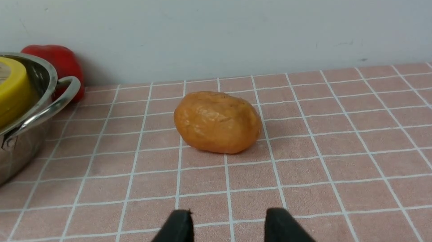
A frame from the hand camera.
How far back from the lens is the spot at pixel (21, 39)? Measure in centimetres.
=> The distance between the lens and the spot at pixel (21, 39) is 56.6 cm.
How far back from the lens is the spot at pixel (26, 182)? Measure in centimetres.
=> The distance between the lens and the spot at pixel (26, 182) is 41.3 cm.
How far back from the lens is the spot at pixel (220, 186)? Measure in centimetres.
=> The distance between the lens and the spot at pixel (220, 186) is 38.4 cm.
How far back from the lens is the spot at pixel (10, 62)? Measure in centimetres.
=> The distance between the lens and the spot at pixel (10, 62) is 44.8 cm.
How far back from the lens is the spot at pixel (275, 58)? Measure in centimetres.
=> The distance between the lens and the spot at pixel (275, 58) is 58.0 cm.
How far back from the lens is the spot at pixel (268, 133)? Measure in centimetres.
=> The distance between the lens and the spot at pixel (268, 133) is 45.1 cm.
